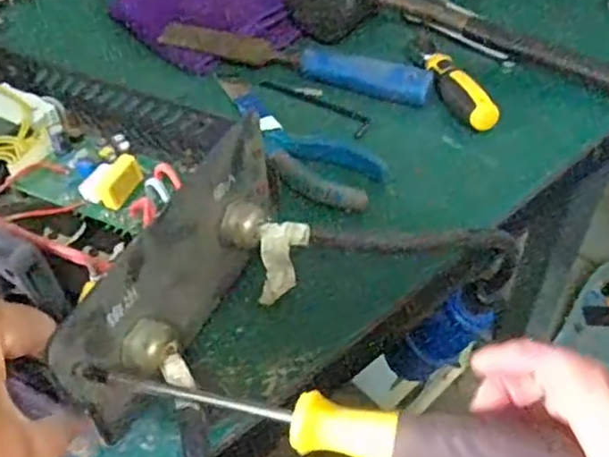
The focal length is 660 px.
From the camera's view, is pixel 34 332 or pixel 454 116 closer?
pixel 34 332

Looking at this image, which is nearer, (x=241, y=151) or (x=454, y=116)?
(x=241, y=151)

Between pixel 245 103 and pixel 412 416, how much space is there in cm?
34.8

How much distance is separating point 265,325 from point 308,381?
0.05 m

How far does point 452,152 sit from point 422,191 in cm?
4.9

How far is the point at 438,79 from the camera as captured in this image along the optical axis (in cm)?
52.6

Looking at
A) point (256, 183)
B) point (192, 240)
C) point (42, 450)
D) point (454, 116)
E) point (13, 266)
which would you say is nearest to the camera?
point (42, 450)

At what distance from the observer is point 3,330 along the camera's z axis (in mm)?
246

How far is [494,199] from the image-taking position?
46.1cm

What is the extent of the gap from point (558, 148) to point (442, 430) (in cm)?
32.6

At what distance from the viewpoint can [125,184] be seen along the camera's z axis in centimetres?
37.3

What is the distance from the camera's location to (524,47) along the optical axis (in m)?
0.53

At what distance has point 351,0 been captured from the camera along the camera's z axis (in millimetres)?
557

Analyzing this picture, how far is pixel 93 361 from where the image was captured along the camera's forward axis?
0.30 metres

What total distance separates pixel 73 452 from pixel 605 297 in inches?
51.13

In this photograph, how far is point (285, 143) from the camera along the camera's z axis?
46.8cm

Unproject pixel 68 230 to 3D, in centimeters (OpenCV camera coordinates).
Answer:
(-13.1, 0.1, 38.0)

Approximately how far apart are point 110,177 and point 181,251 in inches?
2.37

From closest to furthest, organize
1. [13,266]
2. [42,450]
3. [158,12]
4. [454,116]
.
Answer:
[42,450] < [13,266] < [454,116] < [158,12]

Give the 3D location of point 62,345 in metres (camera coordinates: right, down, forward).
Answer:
(-0.100, 0.049, 0.282)

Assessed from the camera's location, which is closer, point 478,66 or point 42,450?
point 42,450

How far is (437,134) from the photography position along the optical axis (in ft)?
1.64

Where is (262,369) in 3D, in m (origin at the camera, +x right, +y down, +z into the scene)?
(-0.023, 0.079, 0.368)
